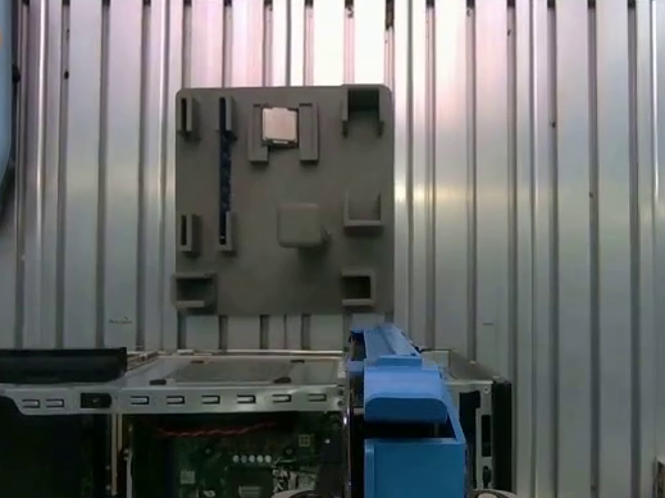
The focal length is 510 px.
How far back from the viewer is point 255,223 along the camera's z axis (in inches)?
19.26

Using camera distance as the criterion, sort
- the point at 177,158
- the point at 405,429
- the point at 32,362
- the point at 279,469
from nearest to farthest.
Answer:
1. the point at 405,429
2. the point at 32,362
3. the point at 279,469
4. the point at 177,158

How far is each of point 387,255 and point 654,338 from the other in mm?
272

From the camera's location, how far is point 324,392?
1.026 feet

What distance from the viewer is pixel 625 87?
19.38 inches

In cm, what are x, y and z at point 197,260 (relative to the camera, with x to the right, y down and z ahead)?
(-12.7, 1.1, 48.9)

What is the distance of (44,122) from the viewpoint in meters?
0.52

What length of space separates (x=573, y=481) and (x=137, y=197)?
1.656 ft

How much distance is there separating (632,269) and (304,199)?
12.83 inches

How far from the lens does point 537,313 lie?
481mm

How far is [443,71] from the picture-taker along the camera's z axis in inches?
19.75

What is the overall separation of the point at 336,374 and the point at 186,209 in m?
0.23

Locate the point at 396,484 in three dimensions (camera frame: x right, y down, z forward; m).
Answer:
(0.014, 0.050, 0.106)

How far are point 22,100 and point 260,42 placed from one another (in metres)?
0.24

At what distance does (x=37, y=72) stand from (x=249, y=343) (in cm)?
34.0

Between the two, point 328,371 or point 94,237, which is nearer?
point 328,371

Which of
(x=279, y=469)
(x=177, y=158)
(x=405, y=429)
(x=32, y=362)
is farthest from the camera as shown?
(x=177, y=158)

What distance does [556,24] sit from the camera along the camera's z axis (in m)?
0.50

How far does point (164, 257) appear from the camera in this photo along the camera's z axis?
1.642ft

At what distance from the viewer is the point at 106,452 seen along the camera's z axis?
466mm

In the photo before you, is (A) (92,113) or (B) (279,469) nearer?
(B) (279,469)

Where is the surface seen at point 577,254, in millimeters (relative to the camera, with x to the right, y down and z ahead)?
(238, 5, 483)

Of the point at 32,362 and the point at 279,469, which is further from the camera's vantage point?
the point at 279,469
